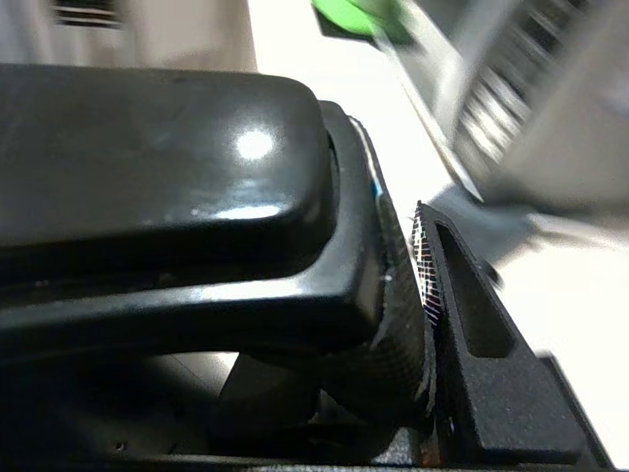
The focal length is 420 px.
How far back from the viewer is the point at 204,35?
4.260 ft

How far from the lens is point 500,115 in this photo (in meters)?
0.468

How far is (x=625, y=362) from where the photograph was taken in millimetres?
454

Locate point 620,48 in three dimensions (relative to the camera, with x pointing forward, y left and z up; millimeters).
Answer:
(373, -283, 174)

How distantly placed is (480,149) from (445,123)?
6.8cm

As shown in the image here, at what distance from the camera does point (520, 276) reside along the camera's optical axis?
0.495 metres

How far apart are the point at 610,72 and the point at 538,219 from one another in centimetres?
17.9

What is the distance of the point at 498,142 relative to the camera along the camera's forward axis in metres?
0.474

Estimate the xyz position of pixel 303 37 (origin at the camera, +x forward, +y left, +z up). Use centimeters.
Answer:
(74.6, 2.0, 34.9)

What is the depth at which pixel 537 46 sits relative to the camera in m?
0.408

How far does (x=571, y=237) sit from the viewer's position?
1.852ft

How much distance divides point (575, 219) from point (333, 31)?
525 mm

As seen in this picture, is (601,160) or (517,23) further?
(601,160)

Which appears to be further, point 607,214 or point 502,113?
point 607,214

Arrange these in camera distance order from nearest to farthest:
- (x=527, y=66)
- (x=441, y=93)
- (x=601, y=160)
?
(x=527, y=66)
(x=601, y=160)
(x=441, y=93)

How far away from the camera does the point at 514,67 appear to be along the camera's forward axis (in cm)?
43.9

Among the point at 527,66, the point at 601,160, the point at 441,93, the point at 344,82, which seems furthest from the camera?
the point at 344,82

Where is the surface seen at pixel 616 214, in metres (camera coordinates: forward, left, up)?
(0.589, -0.440, 0.031)

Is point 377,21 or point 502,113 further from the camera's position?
point 377,21

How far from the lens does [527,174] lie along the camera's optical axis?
19.39 inches

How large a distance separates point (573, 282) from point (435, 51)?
360 mm

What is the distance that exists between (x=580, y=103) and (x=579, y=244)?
22.4 centimetres

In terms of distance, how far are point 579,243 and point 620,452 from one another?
0.900 ft
